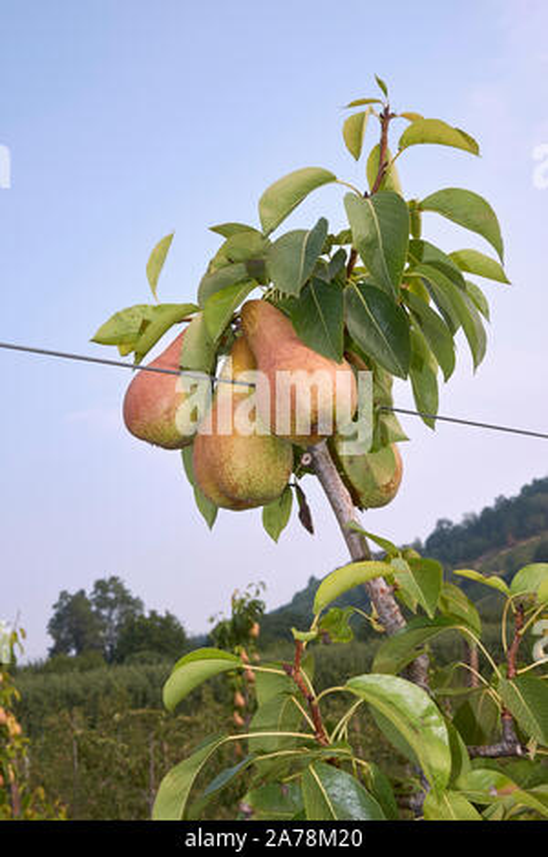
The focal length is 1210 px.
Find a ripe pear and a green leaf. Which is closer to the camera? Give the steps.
Ripe pear: at (238, 448), depth ≈ 82.2 cm
Green leaf: at (410, 722), depth ≈ 71.5 cm
Comparison: 71.5 < 82.2
Answer: green leaf
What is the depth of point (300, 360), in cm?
79.5
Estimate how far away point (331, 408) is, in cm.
79.3
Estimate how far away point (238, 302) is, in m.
0.830
